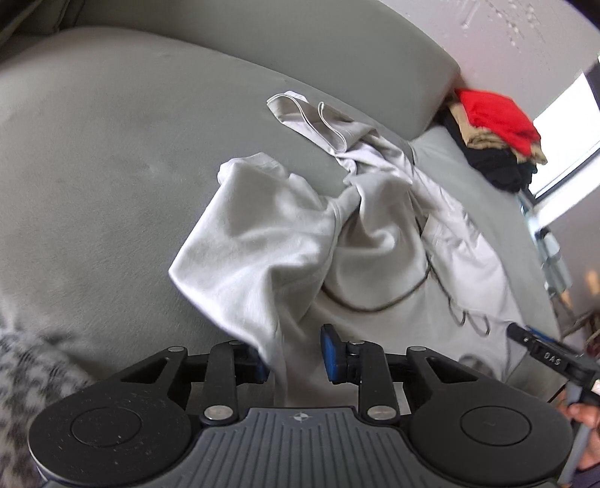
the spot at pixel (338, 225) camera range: 8 in
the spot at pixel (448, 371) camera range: 3 in
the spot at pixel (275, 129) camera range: 12 in
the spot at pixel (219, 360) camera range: 3 in
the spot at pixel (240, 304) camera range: 5 in
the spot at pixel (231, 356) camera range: 4 in
